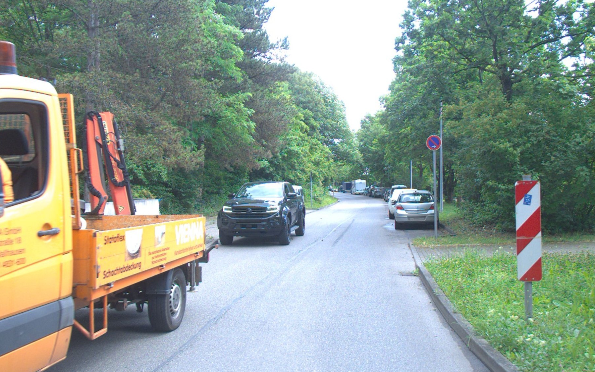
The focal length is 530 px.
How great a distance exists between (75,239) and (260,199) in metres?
11.8

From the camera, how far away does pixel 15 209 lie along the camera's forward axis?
2856 mm

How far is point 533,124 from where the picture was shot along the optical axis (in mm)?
15105

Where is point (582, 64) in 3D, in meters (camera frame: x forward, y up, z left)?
(17.09, 3.71, -9.14)

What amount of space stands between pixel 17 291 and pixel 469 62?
57.0ft

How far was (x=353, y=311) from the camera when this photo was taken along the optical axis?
6874 mm

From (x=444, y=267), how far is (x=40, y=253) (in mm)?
7459

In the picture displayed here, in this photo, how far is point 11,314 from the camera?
126 inches

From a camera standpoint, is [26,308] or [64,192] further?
[64,192]

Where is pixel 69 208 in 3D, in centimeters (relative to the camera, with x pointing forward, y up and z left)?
(387, -15, 164)

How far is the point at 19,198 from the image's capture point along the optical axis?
3.09m

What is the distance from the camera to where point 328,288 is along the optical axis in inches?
333

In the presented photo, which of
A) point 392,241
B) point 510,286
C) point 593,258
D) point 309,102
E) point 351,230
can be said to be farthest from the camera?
point 309,102

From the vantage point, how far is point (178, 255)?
5.74 metres

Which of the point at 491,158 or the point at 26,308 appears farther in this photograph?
the point at 491,158

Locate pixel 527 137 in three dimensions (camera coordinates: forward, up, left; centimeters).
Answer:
(1425, 122, -616)

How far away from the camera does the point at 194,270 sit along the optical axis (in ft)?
21.7

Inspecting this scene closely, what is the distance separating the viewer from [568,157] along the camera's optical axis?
14.0 meters

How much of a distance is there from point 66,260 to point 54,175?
772 millimetres

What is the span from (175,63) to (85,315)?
1392 cm

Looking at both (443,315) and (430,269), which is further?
(430,269)

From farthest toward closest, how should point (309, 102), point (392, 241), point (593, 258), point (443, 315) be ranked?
1. point (309, 102)
2. point (392, 241)
3. point (593, 258)
4. point (443, 315)

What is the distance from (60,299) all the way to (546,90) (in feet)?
47.5
